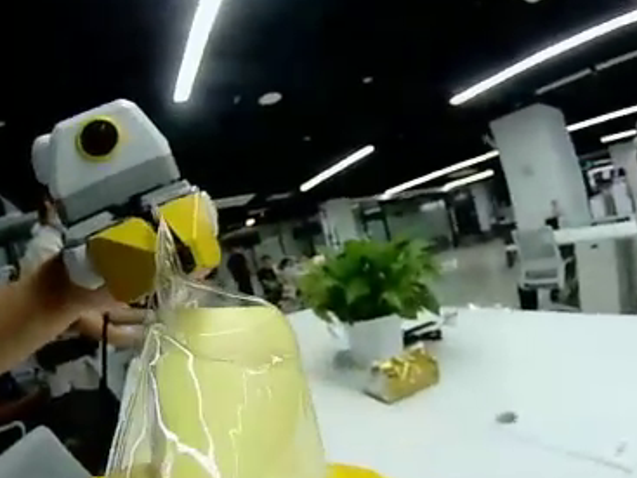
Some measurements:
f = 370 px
Measured from the camera, the closer of the point at (202, 35) and the point at (415, 398) is the point at (415, 398).
The image puts the point at (436, 86) at a depth of 3.97 m.
Of the point at (125, 37) and the point at (438, 378), the shallower in depth is the point at (438, 378).
The point at (297, 21) appears at a camera distance of 2.56 m.
Measured from the camera, the point at (110, 280) is 0.12 m away.
